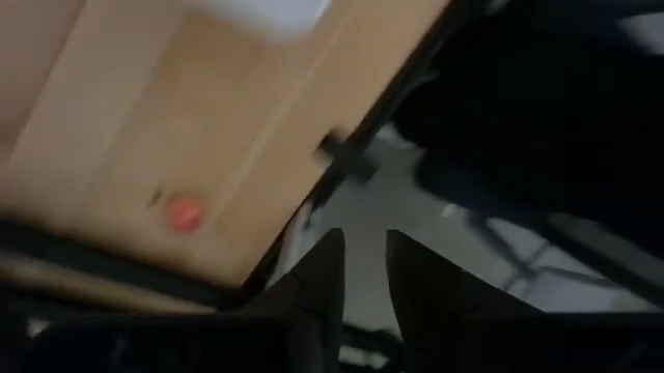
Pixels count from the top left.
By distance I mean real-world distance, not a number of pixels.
* **pixel (x=45, y=67) distance from pixel (x=335, y=249):** 0.228 meters
* **pixel (x=331, y=198)–pixel (x=82, y=97) distance:** 0.194 meters
* **depth of pixel (x=45, y=67):** 0.202 meters
